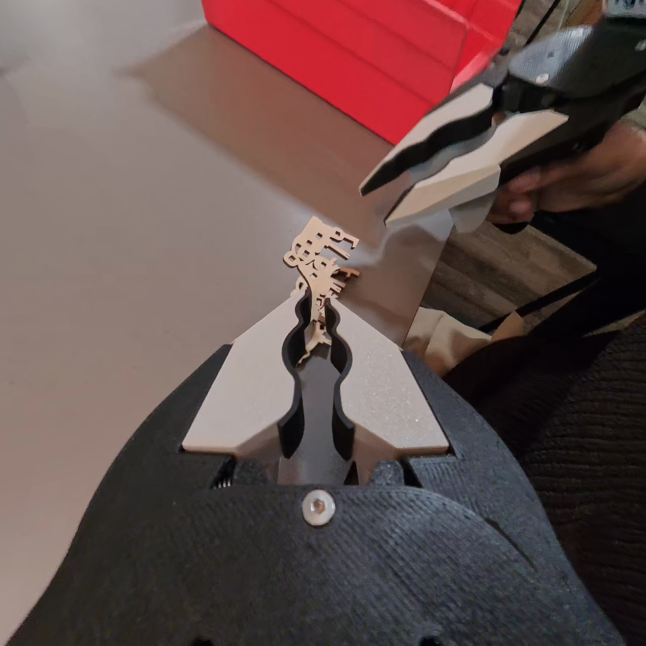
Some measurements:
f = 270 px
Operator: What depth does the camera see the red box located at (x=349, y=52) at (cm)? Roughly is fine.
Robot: Around 24 cm.
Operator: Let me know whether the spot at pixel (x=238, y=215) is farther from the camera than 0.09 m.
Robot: Yes.
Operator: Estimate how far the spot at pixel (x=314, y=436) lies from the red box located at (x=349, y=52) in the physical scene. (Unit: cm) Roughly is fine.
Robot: Around 32 cm.
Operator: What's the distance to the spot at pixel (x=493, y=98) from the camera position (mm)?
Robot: Around 179 mm.
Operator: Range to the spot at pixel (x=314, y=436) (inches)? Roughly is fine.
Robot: Around 6 in.
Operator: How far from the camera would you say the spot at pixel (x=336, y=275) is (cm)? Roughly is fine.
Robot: Around 21 cm.
